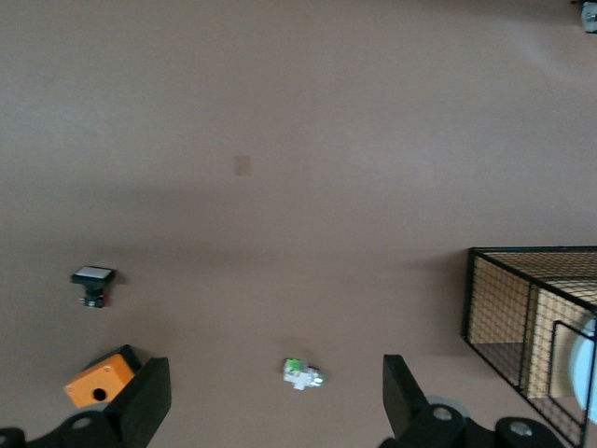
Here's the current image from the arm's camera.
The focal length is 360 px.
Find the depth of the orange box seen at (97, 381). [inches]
20.8 inches
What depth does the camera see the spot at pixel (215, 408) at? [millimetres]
611 millimetres
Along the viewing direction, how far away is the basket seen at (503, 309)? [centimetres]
51.4 centimetres
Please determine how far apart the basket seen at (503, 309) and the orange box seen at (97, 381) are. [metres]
0.601 metres
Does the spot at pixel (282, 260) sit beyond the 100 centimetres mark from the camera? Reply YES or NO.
NO
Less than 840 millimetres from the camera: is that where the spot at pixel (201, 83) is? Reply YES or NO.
YES
